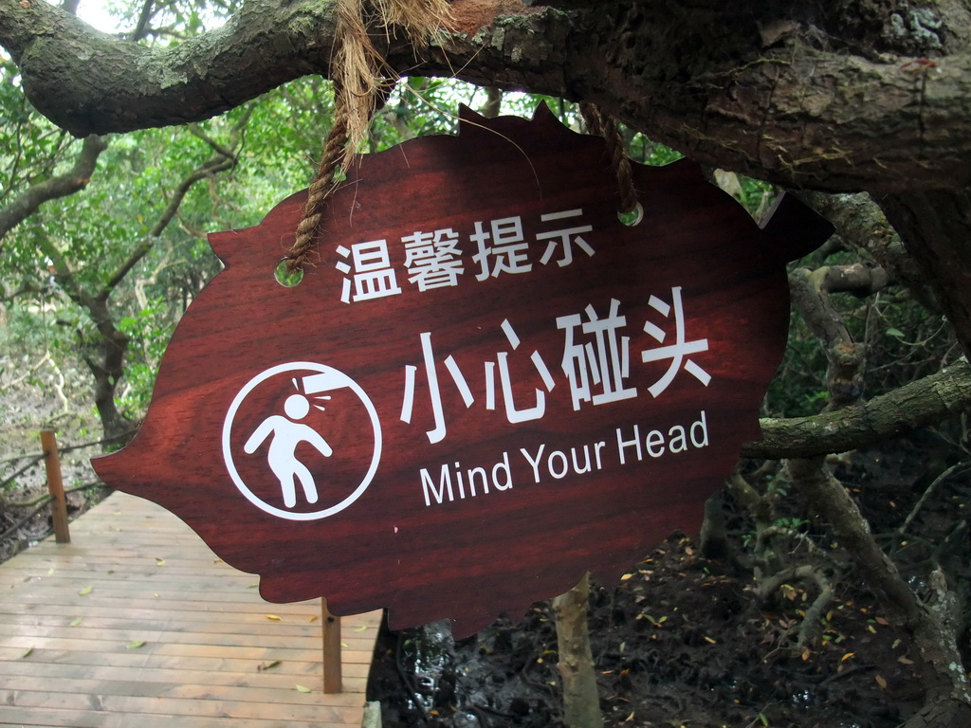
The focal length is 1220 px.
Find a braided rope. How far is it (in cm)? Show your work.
Pixel: (320, 194)
Edges: (292, 272), (345, 115)
Apparent size = √((345 - 292)² + (272 - 115)²) = 166 px
True size ≈ 10.0 cm
Depth = focal length × true size / apparent size = 1220 × 10.0 / 166 = 73.5 cm
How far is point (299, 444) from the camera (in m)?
0.746
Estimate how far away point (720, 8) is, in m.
0.646
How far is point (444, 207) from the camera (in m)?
0.757
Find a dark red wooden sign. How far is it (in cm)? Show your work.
Pixel: (468, 374)
Edges: (119, 485), (830, 229)
Apparent size = √((830 - 119)² + (485 - 229)²) = 756 px
True size ≈ 47.1 cm
Depth = focal length × true size / apparent size = 1220 × 47.1 / 756 = 76.0 cm
